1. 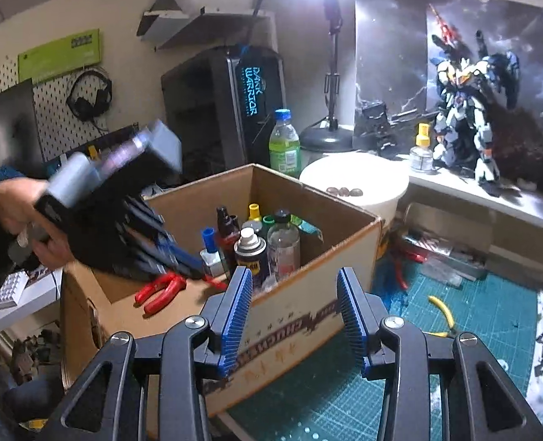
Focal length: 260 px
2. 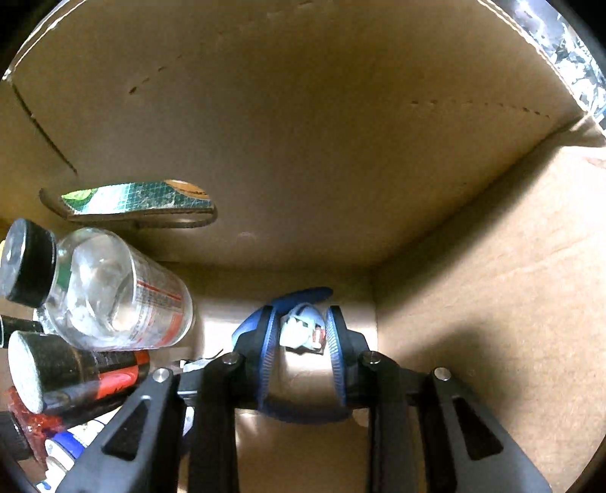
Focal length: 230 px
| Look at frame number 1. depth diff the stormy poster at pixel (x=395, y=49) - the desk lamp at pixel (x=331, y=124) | -16.9 cm |
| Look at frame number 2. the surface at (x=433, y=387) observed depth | 5.8 cm |
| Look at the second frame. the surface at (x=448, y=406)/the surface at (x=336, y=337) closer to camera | the surface at (x=448, y=406) |
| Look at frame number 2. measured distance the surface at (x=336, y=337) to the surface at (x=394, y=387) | 3.7 cm |
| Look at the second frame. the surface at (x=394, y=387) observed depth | 5.9 cm |
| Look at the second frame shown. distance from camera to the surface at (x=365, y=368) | 7.2 cm |
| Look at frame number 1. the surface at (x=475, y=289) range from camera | 31.8 cm |
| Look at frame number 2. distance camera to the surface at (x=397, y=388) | 5.8 cm |
